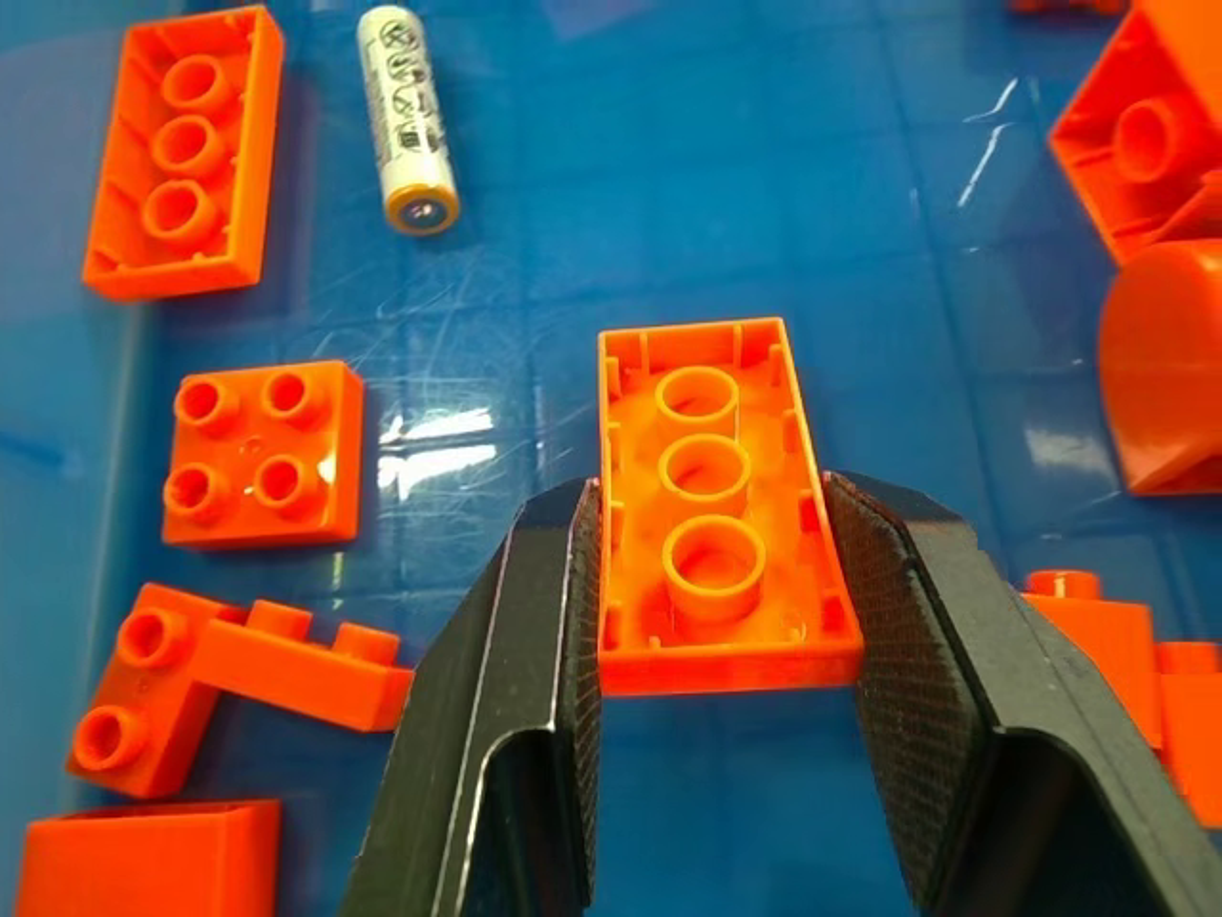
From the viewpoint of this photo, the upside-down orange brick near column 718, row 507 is 9.6 cm away.
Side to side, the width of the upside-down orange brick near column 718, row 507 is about 2.9 cm.
